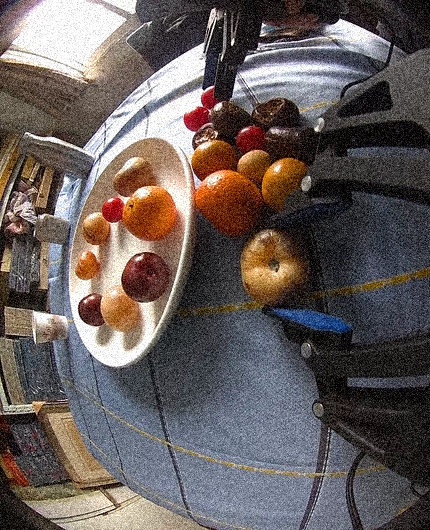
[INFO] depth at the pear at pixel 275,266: 4.2 inches
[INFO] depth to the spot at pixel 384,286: 3.7 inches
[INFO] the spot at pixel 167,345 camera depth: 6.9 inches
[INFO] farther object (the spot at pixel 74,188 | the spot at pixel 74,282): the spot at pixel 74,188
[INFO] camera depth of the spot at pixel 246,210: 4.6 inches
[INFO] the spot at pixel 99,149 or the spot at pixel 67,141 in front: the spot at pixel 99,149
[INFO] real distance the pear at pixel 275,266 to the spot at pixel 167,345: 5.0 inches
